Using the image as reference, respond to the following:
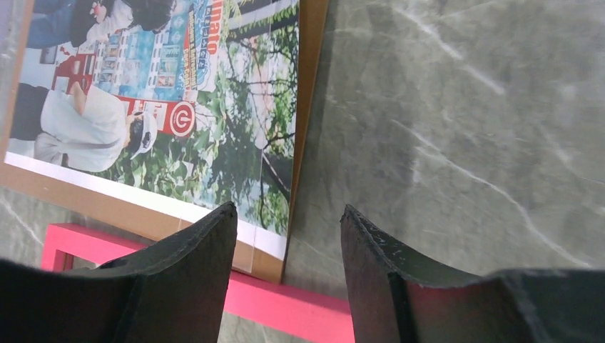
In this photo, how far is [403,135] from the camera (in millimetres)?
177

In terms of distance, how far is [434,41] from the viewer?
17.4cm

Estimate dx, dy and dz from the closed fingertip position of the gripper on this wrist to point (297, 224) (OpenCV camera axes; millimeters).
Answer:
(3, 16, 52)

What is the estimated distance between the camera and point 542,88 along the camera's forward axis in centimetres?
15.1

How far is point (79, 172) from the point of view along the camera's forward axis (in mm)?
300

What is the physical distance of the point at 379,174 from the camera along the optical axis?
18.1 centimetres

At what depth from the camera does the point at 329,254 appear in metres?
0.19

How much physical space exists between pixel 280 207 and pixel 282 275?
4.5cm

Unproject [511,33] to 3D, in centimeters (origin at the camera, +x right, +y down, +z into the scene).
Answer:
(10.9, -7.3, 15.8)

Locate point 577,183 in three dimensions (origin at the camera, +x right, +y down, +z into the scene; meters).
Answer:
(0.129, 0.005, 0.142)

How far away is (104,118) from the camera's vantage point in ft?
0.95

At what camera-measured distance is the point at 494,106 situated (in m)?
0.16

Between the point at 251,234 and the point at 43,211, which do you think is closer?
the point at 251,234

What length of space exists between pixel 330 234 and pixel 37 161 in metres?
0.34

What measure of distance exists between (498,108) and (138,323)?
17.8 cm

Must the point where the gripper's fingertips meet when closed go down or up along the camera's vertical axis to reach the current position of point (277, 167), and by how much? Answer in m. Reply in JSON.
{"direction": "up", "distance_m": 0.021}

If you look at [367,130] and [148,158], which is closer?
[367,130]

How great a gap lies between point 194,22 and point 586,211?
0.924 feet

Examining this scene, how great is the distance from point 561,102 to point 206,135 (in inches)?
8.50

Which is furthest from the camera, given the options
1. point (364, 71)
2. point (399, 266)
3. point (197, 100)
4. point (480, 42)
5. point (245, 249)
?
point (197, 100)

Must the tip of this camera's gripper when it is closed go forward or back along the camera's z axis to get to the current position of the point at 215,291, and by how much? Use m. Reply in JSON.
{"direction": "back", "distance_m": 0.037}

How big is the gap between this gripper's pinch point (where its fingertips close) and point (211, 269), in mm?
52

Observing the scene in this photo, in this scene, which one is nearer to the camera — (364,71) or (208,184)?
(364,71)

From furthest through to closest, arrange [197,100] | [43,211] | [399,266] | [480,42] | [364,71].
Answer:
[43,211] → [197,100] → [364,71] → [480,42] → [399,266]

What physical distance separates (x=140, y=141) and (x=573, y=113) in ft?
0.97

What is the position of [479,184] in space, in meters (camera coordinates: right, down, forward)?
(0.092, 0.005, 0.159)

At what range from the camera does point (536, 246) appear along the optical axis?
147 millimetres
